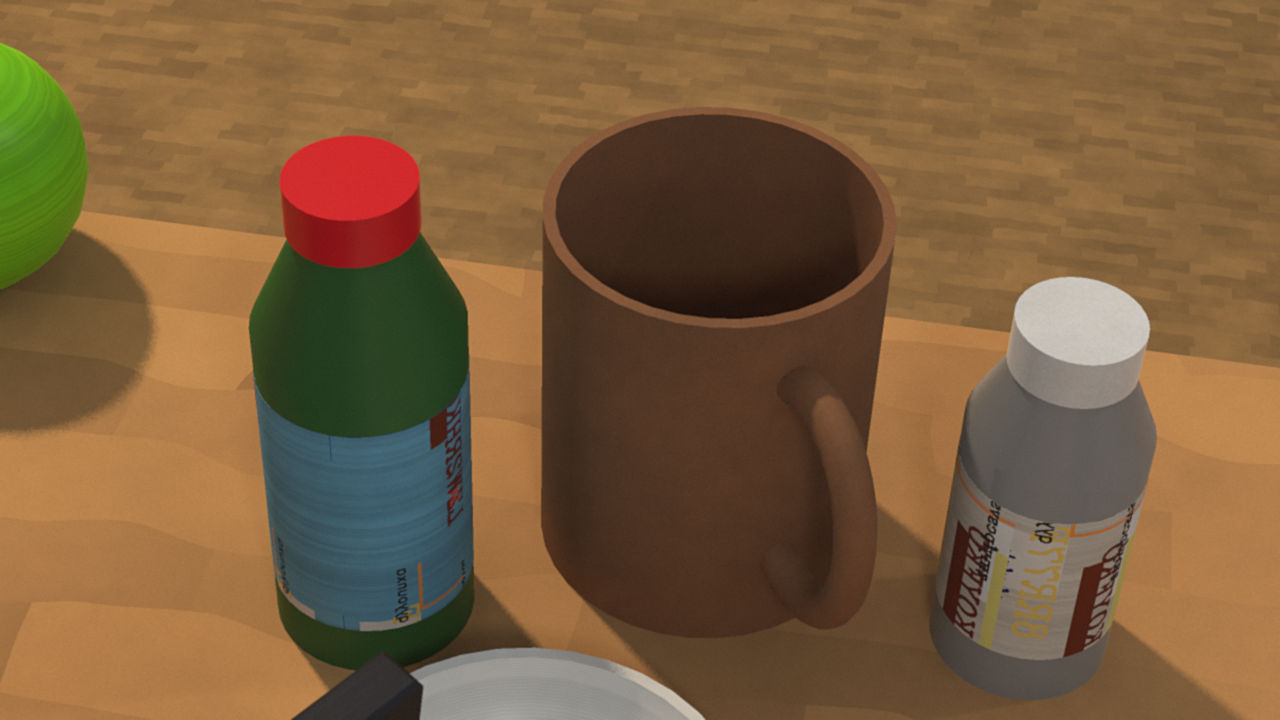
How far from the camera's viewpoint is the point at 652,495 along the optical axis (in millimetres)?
561

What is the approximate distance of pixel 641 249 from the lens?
605mm

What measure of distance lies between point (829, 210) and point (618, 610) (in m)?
0.11

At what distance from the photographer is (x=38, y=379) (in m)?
0.65

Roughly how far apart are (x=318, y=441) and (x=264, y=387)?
0.057ft

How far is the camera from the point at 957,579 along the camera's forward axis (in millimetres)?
568

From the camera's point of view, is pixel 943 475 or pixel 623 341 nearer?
pixel 623 341

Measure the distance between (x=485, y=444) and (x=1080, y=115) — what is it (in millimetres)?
1609

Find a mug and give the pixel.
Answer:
[711,405]

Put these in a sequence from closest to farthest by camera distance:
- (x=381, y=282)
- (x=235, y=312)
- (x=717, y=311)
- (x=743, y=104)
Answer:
1. (x=381, y=282)
2. (x=717, y=311)
3. (x=235, y=312)
4. (x=743, y=104)

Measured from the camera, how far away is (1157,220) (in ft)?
6.74

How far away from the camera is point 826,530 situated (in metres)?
0.58

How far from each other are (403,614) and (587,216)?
0.351 feet

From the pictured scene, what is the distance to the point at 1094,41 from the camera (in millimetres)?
2257

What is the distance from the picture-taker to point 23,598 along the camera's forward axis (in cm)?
59.4

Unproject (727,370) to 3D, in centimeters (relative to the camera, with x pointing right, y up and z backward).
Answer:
(2.0, -0.2, -53.1)

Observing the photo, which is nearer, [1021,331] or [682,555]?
[1021,331]

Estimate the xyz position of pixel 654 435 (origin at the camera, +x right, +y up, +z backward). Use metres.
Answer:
(0.003, -0.017, -0.547)
